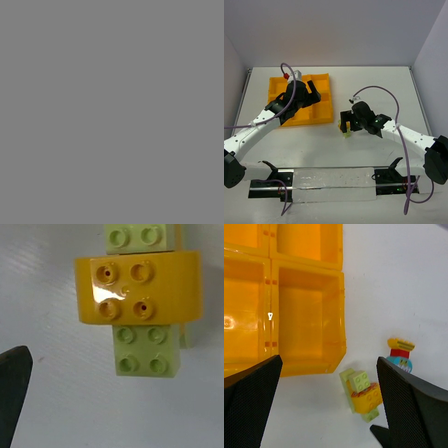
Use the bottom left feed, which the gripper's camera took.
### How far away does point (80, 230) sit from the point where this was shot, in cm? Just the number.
24.2

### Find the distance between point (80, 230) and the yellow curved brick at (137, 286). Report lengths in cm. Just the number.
10.0

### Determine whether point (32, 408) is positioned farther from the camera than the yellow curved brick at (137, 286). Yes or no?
Yes.

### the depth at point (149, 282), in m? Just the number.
0.160

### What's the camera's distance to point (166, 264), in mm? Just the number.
157

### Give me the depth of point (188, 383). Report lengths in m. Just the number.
0.239

